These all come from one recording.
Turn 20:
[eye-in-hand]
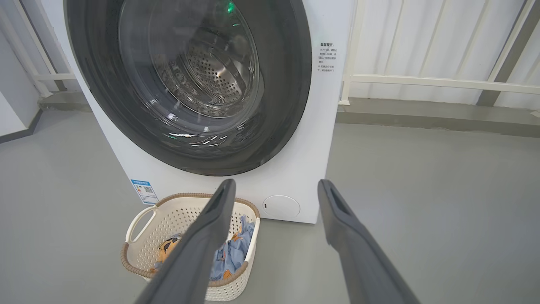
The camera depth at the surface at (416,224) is 605 mm.
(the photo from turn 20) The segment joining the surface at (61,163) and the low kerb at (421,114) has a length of 1802 mm.
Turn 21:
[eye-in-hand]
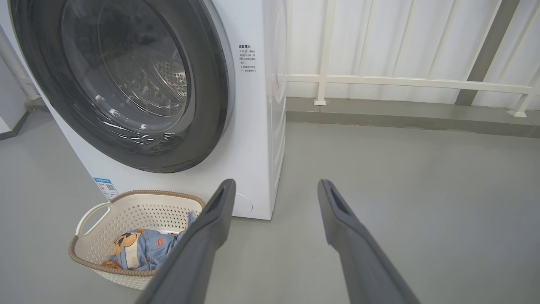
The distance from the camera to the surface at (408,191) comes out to 716 mm.
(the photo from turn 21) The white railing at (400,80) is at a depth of 1088 mm.
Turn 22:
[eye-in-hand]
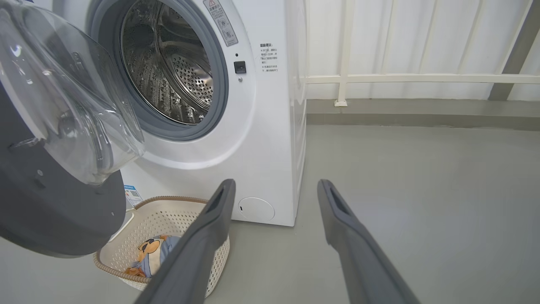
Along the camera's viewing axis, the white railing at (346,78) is 1083 mm out.
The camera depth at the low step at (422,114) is 1017 mm.
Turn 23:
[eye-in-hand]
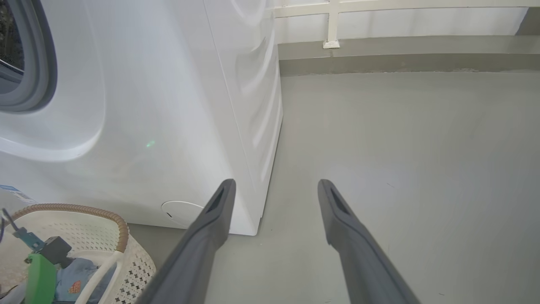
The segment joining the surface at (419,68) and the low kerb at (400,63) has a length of 76 mm.
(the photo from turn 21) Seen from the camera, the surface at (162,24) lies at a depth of 385 mm.
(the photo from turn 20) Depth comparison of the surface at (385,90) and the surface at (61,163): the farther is the surface at (385,90).
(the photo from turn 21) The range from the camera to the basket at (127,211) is 578 mm.
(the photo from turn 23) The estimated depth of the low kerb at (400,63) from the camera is 801 mm.
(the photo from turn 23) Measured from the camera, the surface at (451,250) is 342 mm away.
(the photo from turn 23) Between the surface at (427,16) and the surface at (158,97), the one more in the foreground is the surface at (158,97).
